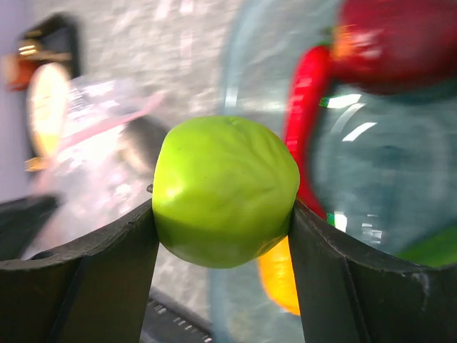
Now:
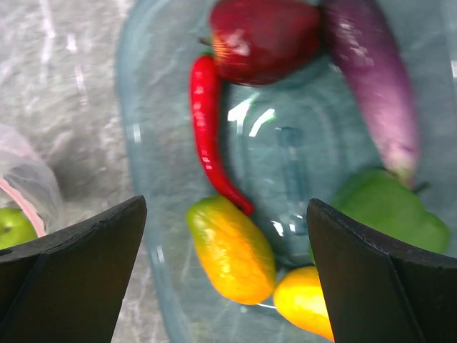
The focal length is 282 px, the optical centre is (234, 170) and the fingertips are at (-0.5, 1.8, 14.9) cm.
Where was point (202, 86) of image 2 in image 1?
[310, 78]
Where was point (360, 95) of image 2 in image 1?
out of view
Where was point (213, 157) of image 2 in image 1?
[299, 156]
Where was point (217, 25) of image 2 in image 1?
[350, 17]
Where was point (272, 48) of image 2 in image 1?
[410, 57]
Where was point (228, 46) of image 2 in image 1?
[357, 43]
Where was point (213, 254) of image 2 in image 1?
[272, 255]
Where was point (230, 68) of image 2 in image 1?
[349, 70]
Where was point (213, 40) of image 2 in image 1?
[339, 33]
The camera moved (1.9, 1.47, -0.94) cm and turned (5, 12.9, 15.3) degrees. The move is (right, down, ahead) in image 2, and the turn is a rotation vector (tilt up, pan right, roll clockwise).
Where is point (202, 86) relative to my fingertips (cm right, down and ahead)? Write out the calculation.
Match in image 1: (310, 78)
Lens distortion: small
With the camera's turn undone = (310, 78) rotated by (-5, -12.9, -15.3) degrees = (222, 99)
Disparity in x = 222 − 202 = 20 px
Pixels from centre = 222 − 234 = -12 px
Depth = (focal length × move right − pixels from centre × move ahead) ÷ disparity = (282 × 1.9 − (-12) × (-0.94)) ÷ 20 = (535.8 − 11.28) ÷ 20 = 524.52 ÷ 20 = 26.2 cm
Right of the camera = (x − centre x) × depth ÷ focal length = (202 − 234) × 26.2 ÷ 282 = -3.0 cm
Down from the camera = (y − centre y) × depth ÷ focal length = (86 − 170) × 26.2 ÷ 282 = -7.8 cm
Offset = (right, down, depth) − fingertips = (-3.0, -7.8, 26.2) − (-0.5, 1.8, 14.9) = (-2.5, -9.6, 11.3) cm
Between the fingers? no
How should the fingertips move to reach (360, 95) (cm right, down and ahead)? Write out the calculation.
Match in image 1: out of view, so can't triangulate
Estimated depth ≈ 21.1 cm
Right of the camera ≈ 9.6 cm
Down from the camera ≈ -5.6 cm
Offset = (right, down, depth) − fingertips = (9.6, -5.6, 21.1) − (-0.5, 1.8, 14.9) = (10.1, -7.4, 6.2) cm
Between the fingers? no
